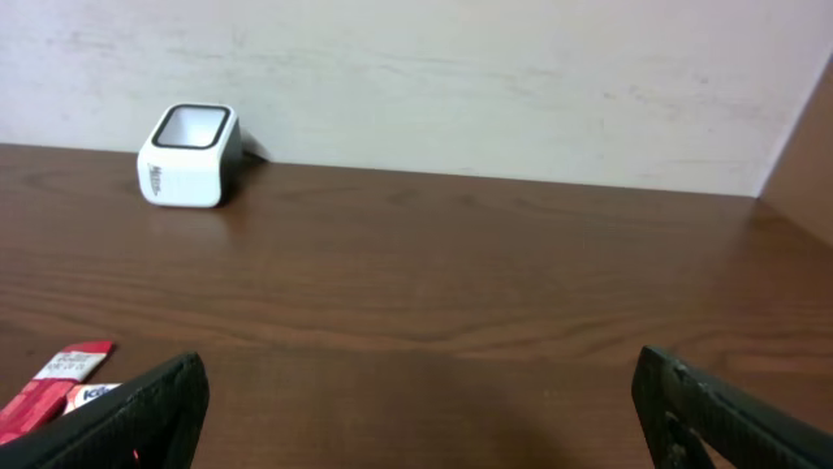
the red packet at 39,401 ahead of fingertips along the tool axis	4.4 inches.
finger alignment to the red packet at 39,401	Left: 8.8 inches and down: 4.9 inches.
